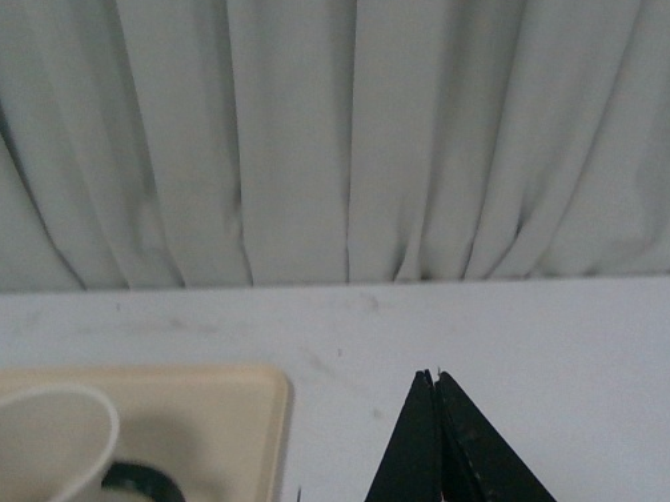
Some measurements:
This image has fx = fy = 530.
Less than 44 in from the camera: is that where the spot at pixel (458,131) is?
=> yes
Of the spot at pixel (366,297) and the spot at pixel (76,152), which lies nearer to the camera?
=> spot at pixel (76,152)
How far from the camera would you say the plate at (241,404) is in inches? Just the number.
=> 16.7
Report the depth value at the spot at pixel (429,164). (Unit: inches) Just the number.
=> 18.2
Find the depth of the spot at pixel (137,183). (Unit: inches) Just the number.
=> 19.1
Is the spot at pixel (344,478) nearer the camera than the spot at pixel (301,92), or is it the reverse?
=> spot at pixel (344,478)
